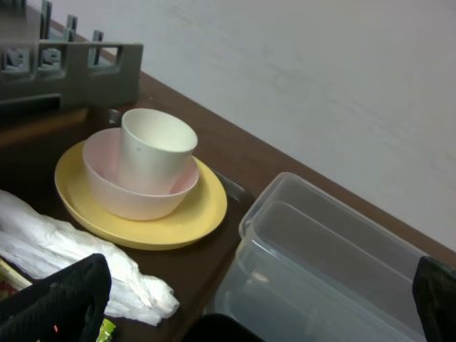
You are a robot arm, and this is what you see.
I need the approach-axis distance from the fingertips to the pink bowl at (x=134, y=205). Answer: 0.178m.
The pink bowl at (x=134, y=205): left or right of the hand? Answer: Left.
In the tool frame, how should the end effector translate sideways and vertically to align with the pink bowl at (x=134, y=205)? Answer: Left by 0.118m; down by 0.081m.
